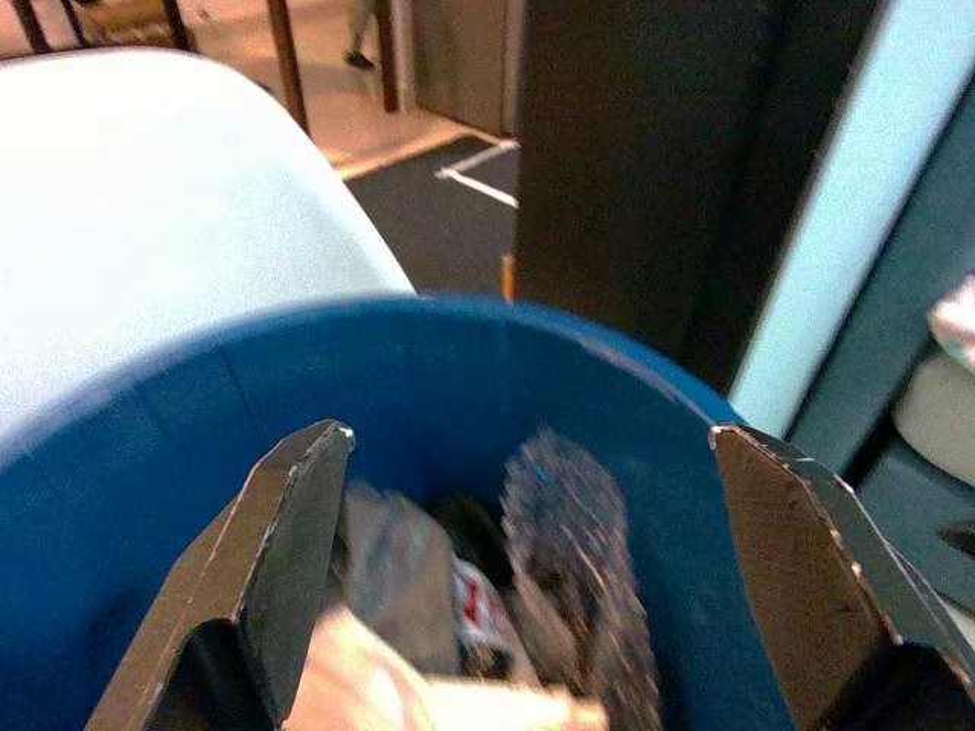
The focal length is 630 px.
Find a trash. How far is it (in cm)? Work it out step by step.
Position in the image: (564, 518)
Edge pixels: (511, 597), (634, 572)
Size in the image = √((634 - 511)² + (597 - 572)²) = 126 px
True size ≈ 5.8 cm
Depth = focal length × true size / size in the image = 630 × 5.8 / 126 = 29.0 cm
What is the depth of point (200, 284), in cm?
33.7
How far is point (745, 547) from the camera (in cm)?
9.8
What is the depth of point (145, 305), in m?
0.326
